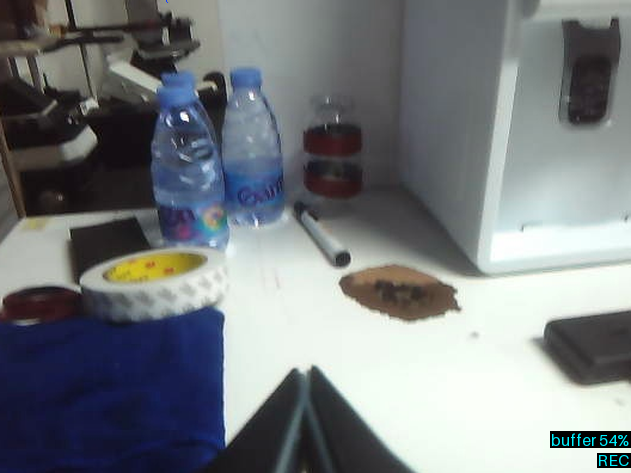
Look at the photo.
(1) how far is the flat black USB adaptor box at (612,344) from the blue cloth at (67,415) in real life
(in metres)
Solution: 0.339 metres
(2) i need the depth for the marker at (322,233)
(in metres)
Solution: 0.531 metres
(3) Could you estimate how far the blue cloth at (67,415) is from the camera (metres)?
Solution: 0.320 metres
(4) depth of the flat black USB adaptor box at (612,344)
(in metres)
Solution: 0.347 metres
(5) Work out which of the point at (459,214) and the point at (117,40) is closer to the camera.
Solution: the point at (459,214)
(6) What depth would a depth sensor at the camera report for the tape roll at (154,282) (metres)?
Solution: 0.394 metres
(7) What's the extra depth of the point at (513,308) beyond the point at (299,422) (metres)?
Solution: 0.337 metres
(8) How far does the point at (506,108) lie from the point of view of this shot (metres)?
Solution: 0.402 metres
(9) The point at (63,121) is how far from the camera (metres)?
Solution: 2.816 metres
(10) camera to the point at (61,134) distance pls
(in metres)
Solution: 2.675 metres
